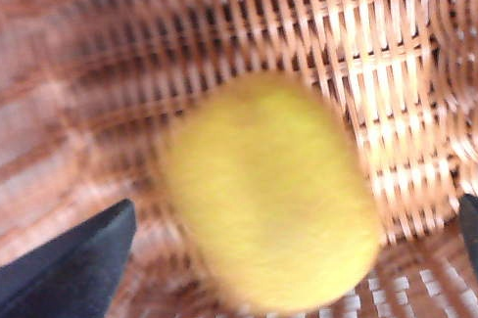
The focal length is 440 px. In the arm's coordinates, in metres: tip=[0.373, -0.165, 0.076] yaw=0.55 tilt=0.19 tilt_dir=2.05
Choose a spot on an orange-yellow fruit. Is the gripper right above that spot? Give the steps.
Orange-yellow fruit: pixel (273, 195)
Where the gripper would land: (303, 209)
Error right in the picture ≈ -0.008 m
Error up in the picture ≈ 0.006 m
Picture right, in the arm's axes = (cos(yaw), sin(yaw)) = (cos(0.55), sin(0.55)) = (0.853, 0.523)
Picture up, in the arm's axes = (-sin(yaw), cos(yaw)) = (-0.523, 0.853)
Move = error right * picture right + error up * picture up = -0.008 * (0.853, 0.523) + 0.006 * (-0.523, 0.853) = (-0.010, 0.001) m
New position = tip + move = (0.373, -0.165) + (-0.010, 0.001) = (0.363, -0.164) m
Distance to move = sqrt((-0.010)^2 + 0.001^2) = 0.010 m
Lined up (within 0.02 m)? 0.010 < 0.02, so yes
